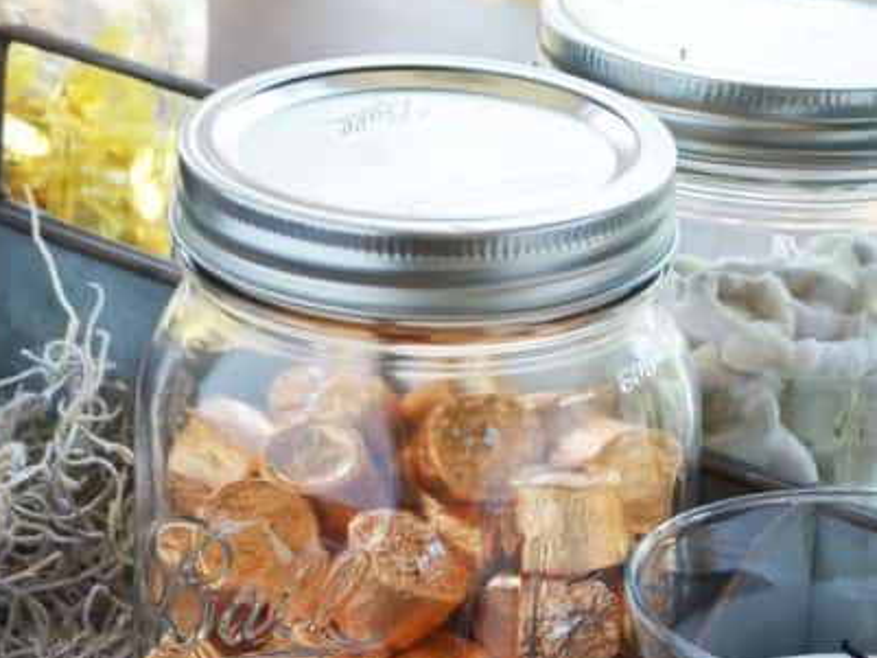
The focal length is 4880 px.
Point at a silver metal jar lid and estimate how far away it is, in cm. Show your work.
Pixel: (427, 191)
Edge pixels: (182, 182), (672, 200)
Span in the image = √((672 − 182)² + (200 − 182)²) = 490 px
True span ≈ 7.2 cm
Depth = focal length × true span / span in the image = 4880 × 7.2 / 490 = 71.7 cm
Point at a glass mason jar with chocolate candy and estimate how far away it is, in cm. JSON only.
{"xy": [403, 462], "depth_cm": 71.6}
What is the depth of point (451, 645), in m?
0.71
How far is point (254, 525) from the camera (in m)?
0.72
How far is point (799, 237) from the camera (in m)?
0.79
